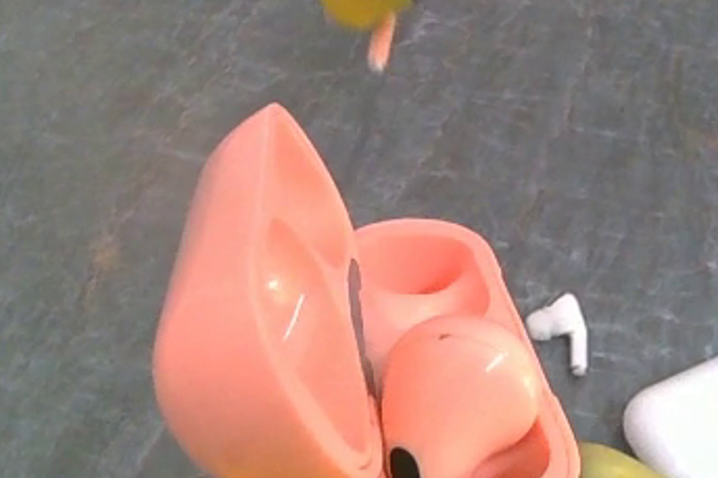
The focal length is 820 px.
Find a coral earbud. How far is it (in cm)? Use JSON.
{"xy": [460, 374], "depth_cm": 7.4}
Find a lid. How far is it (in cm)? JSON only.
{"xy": [264, 399], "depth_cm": 6.1}
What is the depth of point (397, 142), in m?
0.393
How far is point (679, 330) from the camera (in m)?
0.332
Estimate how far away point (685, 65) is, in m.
0.438
